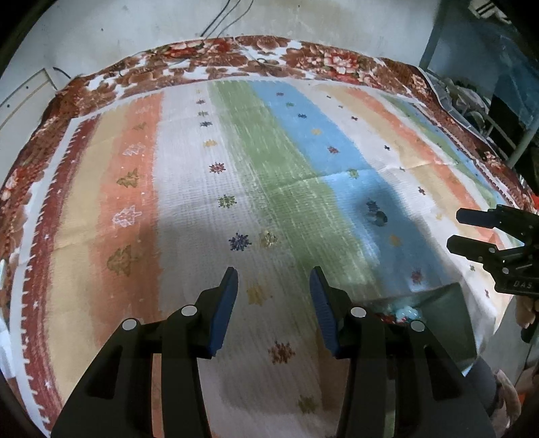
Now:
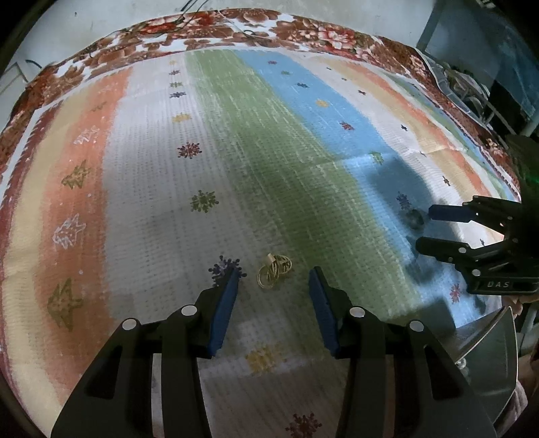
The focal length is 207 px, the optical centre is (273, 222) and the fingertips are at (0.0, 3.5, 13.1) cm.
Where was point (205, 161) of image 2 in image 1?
[228, 176]
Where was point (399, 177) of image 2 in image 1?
[371, 188]
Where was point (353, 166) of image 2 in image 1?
[331, 181]
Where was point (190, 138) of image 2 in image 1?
[217, 159]
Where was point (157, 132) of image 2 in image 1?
[192, 153]
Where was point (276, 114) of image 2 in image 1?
[279, 141]
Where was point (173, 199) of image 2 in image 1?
[207, 200]
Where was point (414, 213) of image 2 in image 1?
[379, 214]
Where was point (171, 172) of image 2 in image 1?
[205, 182]
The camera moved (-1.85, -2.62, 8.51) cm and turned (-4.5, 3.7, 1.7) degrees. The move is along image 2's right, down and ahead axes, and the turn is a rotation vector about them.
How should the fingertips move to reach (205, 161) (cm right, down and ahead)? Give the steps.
Match in image 1: (228, 176)
Lens distortion: small
Corrected for the turn = (228, 176) rotated by (4.5, -3.7, -1.7) degrees = (211, 159)
Shift in x = 211 - 205 = 6 px, too small to triangulate
Depth ~ 16.9 cm
Right of the camera ~ -5.9 cm
Down from the camera ~ -5.3 cm
Offset = (right, down, depth) - fingertips = (-5.9, -5.3, 16.9) - (0.0, 3.5, 13.1) = (-5.9, -8.8, 3.8) cm
Between the fingers? no
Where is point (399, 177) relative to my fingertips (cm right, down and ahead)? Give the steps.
Match in image 1: (371, 188)
Lens distortion: too large to triangulate
Depth ~ 20.7 cm
Right of the camera ~ 14.8 cm
Down from the camera ~ -5.3 cm
Offset = (right, down, depth) - fingertips = (14.8, -5.3, 20.7) - (0.0, 3.5, 13.1) = (14.8, -8.8, 7.6) cm
Between the fingers? no
